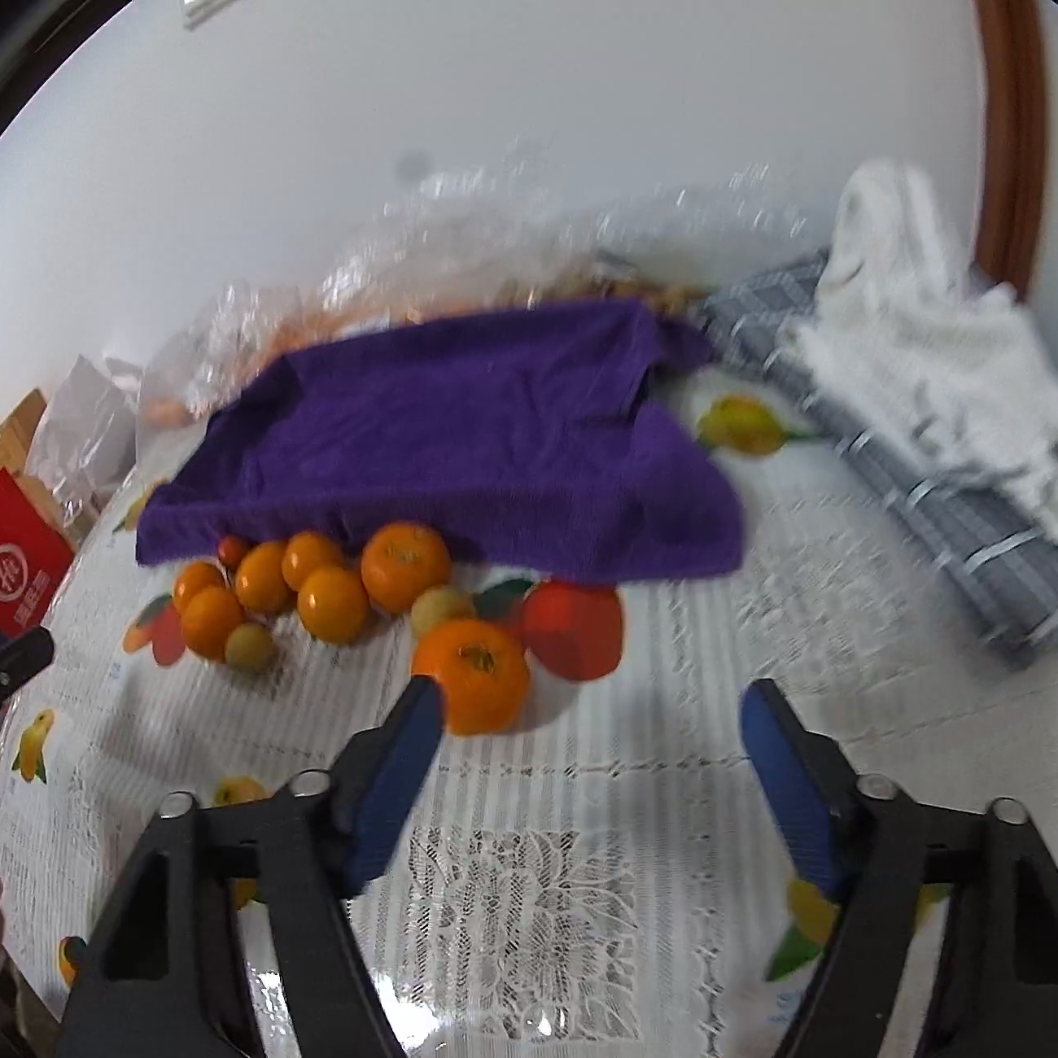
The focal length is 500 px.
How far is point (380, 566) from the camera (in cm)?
19.9
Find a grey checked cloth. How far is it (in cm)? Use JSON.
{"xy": [1008, 585], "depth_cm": 15.5}
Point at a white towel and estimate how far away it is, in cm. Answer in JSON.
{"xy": [949, 373], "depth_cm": 19.2}
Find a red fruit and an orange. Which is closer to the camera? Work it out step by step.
Red fruit: pixel (570, 626), depth ~ 20.3 cm
Orange: pixel (474, 659), depth ~ 16.0 cm
Depths: 16.0 < 20.3
Closer to the camera: orange
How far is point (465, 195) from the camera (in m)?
0.339
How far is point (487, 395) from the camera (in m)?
0.319
